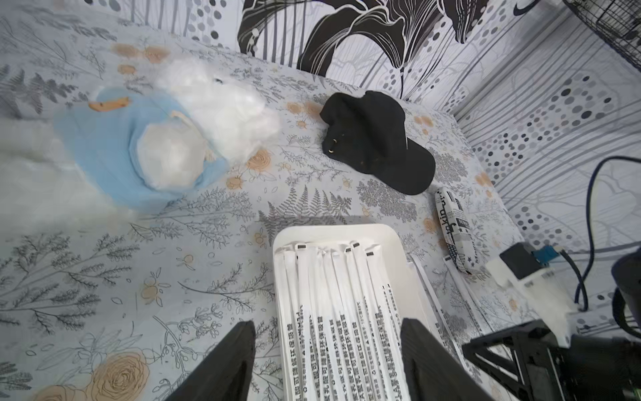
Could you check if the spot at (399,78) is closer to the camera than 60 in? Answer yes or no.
yes
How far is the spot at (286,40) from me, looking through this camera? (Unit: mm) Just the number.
448
